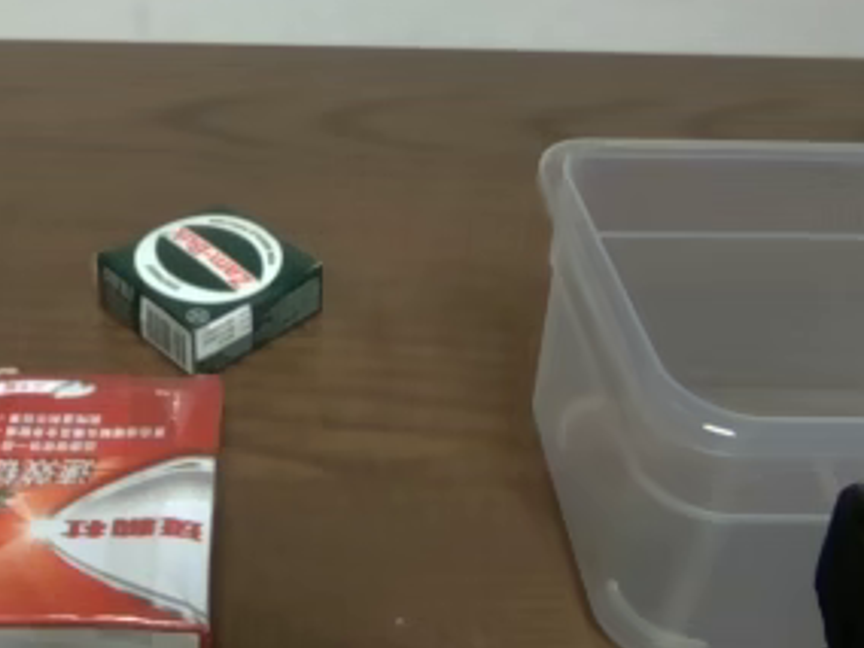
Input: Ignore everything else; how wide is the dark green Zam-Buk box at pixel column 211, row 284?
1) 10.5 centimetres 2) 6.8 centimetres
Output: 2
Input: What is the distance between the camera and the dark green Zam-Buk box at pixel column 211, row 284?
1) 36.3 centimetres 2) 99.0 centimetres 3) 163.6 centimetres 4) 59.9 centimetres
Output: 1
Input: Tell me the distance between the red box at pixel column 68, row 582 and the dark green Zam-Buk box at pixel column 211, row 284.
1) 13.3 centimetres 2) 26.7 centimetres
Output: 1
